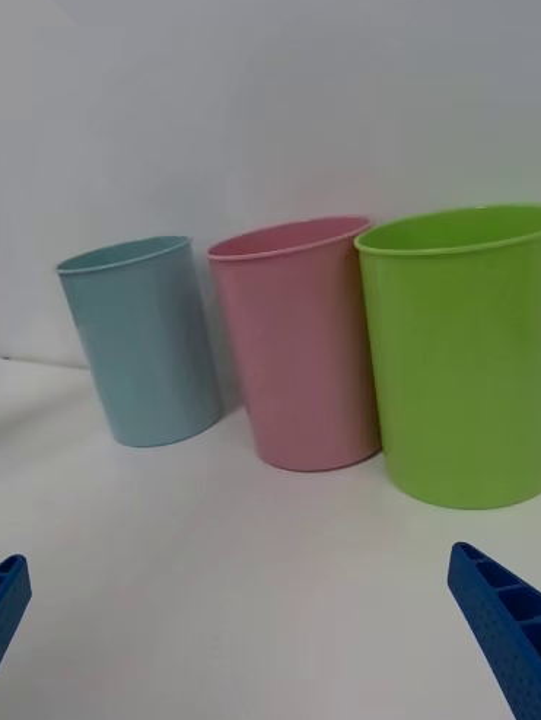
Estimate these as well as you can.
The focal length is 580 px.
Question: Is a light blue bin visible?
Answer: yes

